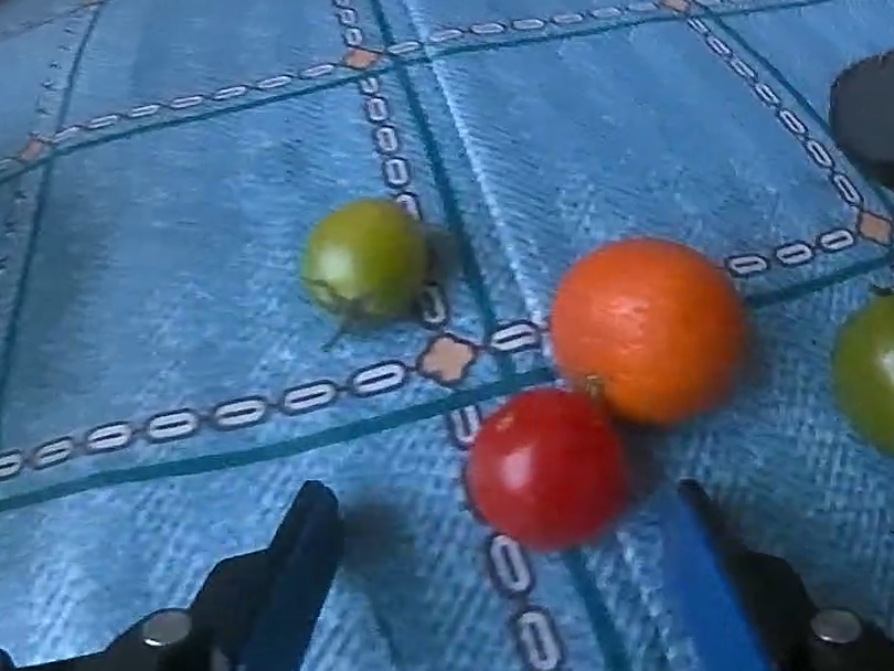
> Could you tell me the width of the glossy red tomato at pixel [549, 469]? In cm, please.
It measures about 2.9 cm.
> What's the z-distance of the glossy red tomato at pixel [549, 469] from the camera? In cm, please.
The camera is 11.2 cm from the glossy red tomato at pixel [549, 469].
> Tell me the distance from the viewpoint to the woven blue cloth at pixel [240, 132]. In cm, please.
That's 20.2 cm.
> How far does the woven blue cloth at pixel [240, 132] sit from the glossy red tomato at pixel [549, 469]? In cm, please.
Around 15.5 cm.
